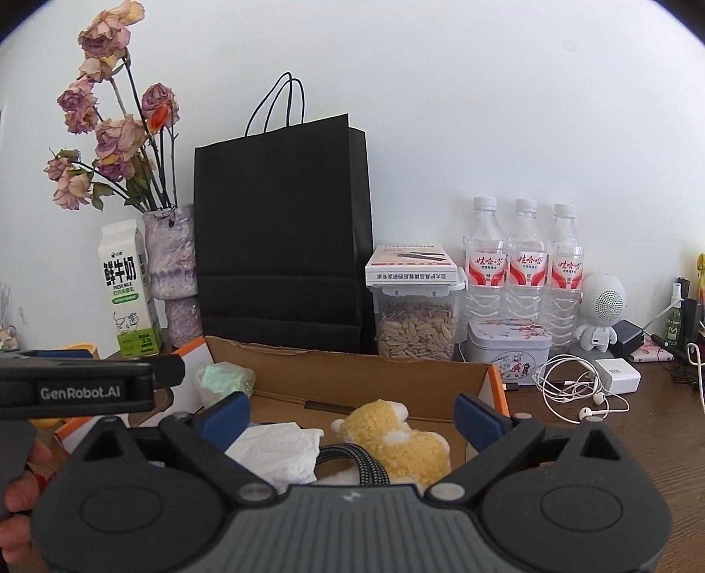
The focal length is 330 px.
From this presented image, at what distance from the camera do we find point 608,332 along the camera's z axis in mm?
395

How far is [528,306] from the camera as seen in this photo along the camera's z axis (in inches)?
16.52

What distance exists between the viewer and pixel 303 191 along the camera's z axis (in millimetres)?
383

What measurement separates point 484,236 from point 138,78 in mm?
805

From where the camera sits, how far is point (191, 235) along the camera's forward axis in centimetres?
45.7

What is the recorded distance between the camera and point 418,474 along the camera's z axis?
7.47 inches

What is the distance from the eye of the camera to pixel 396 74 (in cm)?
39.9

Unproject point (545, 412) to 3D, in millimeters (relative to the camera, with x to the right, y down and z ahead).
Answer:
(214, 105, 310)

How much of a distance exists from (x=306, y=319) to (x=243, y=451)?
255 millimetres

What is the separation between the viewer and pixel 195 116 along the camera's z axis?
48.4cm

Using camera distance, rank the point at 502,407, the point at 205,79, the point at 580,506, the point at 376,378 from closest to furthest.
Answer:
the point at 580,506
the point at 502,407
the point at 376,378
the point at 205,79

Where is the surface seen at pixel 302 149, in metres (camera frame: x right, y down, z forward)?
(-0.063, -0.211, 0.368)

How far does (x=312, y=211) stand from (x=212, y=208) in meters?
0.16

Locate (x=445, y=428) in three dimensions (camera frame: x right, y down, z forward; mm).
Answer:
(92, 111, 306)

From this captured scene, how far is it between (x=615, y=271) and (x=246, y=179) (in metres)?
0.59

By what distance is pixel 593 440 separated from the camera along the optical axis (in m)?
0.07

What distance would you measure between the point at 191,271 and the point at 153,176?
0.18m

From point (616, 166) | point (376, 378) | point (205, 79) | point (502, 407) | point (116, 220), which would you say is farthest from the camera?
point (116, 220)

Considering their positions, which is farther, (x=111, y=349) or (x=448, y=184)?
(x=111, y=349)

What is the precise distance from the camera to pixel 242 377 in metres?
0.33

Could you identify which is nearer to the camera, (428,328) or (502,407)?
(502,407)

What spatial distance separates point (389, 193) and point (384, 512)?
18.55 inches

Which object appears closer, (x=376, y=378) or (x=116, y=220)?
(x=376, y=378)
